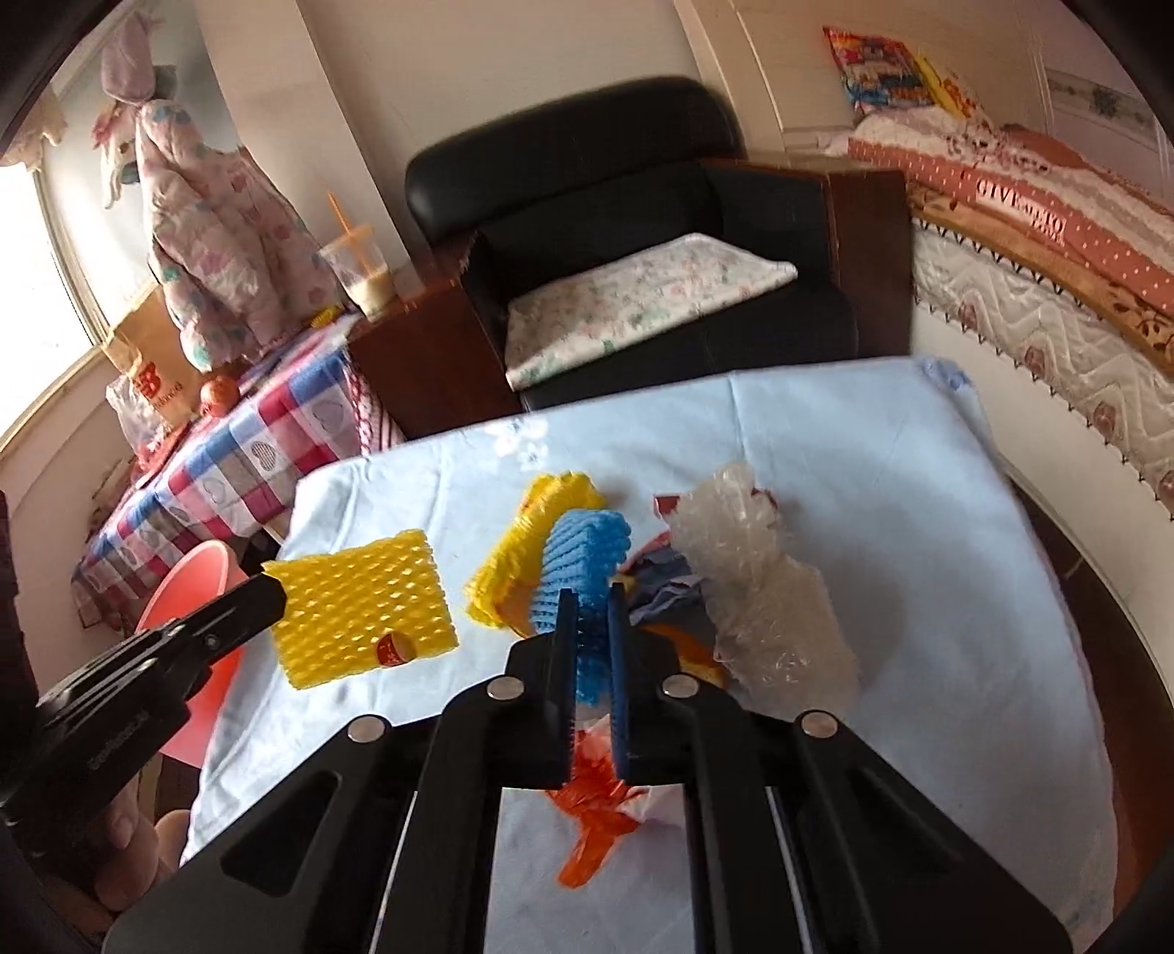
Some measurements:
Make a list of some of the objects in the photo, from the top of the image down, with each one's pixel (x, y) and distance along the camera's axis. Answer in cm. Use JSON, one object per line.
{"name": "black leather armchair", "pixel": [537, 197], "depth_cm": 87.5}
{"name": "plastic cup", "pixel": [355, 257], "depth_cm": 51.5}
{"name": "floral cushion", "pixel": [562, 325], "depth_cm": 67.4}
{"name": "yellow plastic wrapper", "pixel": [496, 594], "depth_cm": 21.2}
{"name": "yellow plastic wrapper", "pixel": [381, 602], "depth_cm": 16.7}
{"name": "clear plastic bag", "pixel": [780, 636], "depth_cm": 13.0}
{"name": "orange plastic wrapper", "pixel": [594, 796], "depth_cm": 11.7}

